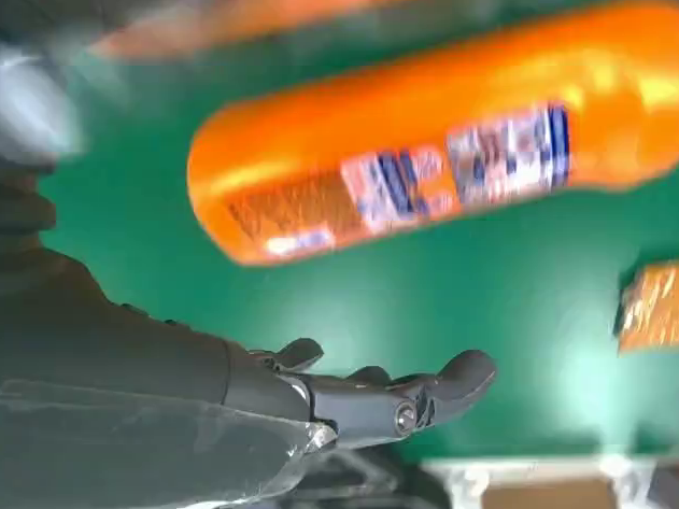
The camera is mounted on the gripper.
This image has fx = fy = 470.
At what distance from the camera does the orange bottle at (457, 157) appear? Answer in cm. 19.7
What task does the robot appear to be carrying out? Reaching for an item on a table.
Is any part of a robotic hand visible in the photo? Yes, part of a robotic hand is visible.
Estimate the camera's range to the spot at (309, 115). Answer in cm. 20.3
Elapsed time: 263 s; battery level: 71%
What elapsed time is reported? The reported elapsed time is 263 s.
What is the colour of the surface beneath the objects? The surface is green.
